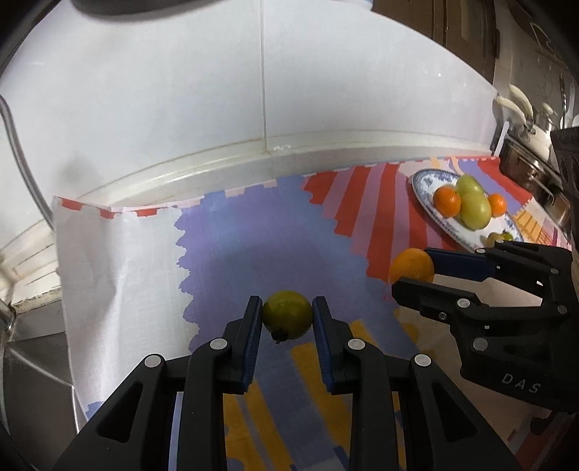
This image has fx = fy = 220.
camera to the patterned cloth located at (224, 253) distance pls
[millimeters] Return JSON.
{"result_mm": 196}

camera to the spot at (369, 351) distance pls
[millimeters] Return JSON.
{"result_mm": 72}

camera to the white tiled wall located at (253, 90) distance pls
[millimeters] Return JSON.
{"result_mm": 191}

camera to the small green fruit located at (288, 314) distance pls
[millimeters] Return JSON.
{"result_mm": 110}

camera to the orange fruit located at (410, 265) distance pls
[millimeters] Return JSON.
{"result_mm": 124}

